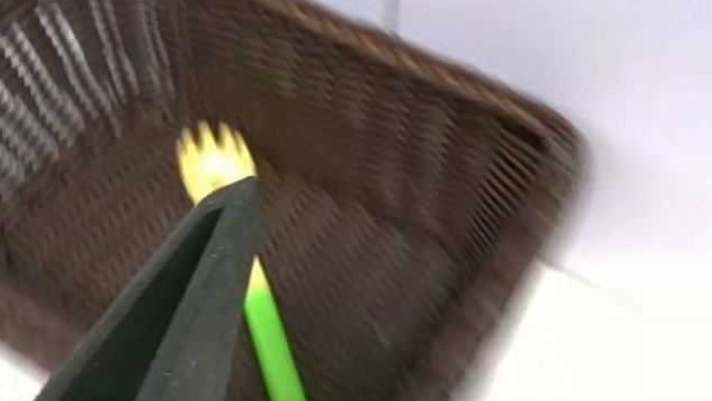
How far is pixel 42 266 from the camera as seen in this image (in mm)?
384

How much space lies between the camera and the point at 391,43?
1.125 ft

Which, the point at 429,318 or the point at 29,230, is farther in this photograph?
the point at 29,230

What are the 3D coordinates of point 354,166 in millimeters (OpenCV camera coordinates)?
(0, -18, 392)

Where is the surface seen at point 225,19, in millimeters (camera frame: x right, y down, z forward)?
(-66, -93, 388)

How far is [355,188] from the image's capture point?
1.311 ft

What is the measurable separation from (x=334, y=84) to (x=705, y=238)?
193mm

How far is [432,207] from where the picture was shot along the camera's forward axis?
1.237 ft

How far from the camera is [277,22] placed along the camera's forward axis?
14.48 inches

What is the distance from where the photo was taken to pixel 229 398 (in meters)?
0.343

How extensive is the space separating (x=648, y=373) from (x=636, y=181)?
0.345ft

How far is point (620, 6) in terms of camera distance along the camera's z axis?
0.265 meters

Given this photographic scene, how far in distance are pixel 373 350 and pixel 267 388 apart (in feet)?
0.174

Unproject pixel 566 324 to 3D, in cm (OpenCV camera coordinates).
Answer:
(11.2, 6.6, 37.0)

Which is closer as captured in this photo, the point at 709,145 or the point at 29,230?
the point at 709,145

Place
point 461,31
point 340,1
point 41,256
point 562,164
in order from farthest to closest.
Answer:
point 41,256 → point 340,1 → point 461,31 → point 562,164

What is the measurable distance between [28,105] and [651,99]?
0.318 m

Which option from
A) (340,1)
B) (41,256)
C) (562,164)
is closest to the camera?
(562,164)

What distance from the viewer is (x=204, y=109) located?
17.20 inches

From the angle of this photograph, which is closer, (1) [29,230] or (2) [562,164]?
(2) [562,164]

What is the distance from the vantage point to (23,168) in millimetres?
412

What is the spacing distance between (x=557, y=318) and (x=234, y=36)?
0.227 m

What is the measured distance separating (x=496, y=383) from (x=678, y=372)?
0.095 m
